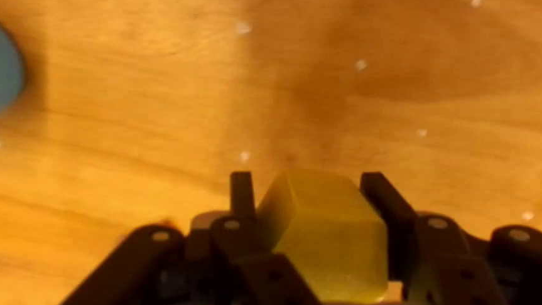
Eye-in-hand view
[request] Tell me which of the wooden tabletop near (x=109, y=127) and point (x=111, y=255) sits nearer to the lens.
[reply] point (x=111, y=255)
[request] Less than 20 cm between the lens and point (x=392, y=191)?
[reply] Yes
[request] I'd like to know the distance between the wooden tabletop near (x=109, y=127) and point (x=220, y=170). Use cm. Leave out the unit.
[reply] 7.1
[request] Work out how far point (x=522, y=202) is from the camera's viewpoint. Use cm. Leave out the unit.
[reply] 27.4
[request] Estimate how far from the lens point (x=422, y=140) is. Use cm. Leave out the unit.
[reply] 26.3
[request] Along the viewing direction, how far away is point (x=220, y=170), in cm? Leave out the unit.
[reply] 27.4
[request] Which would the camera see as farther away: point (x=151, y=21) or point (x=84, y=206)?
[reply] point (x=84, y=206)
